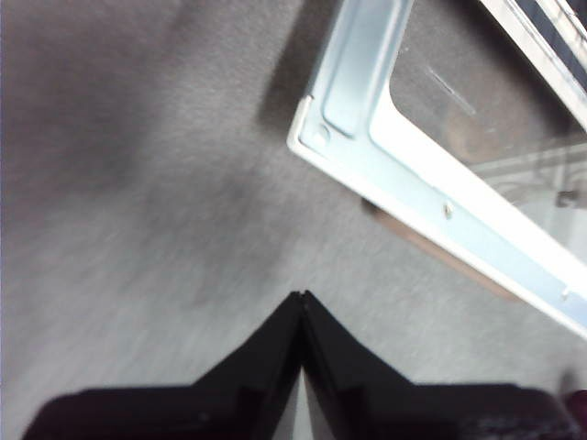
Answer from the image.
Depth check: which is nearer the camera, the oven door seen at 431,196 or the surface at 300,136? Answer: surface at 300,136
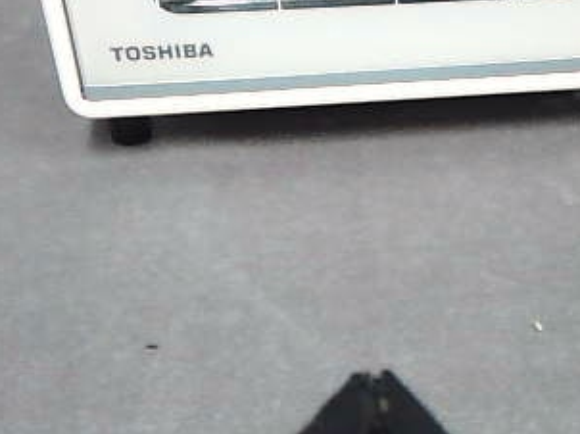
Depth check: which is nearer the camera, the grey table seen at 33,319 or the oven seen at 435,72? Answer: grey table
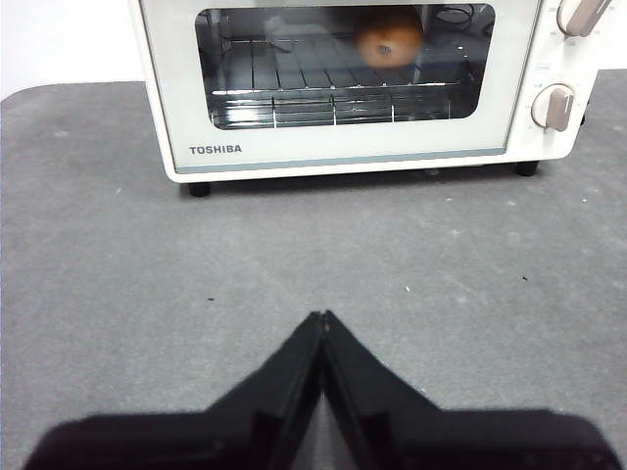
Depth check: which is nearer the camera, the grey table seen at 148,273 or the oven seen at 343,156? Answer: grey table
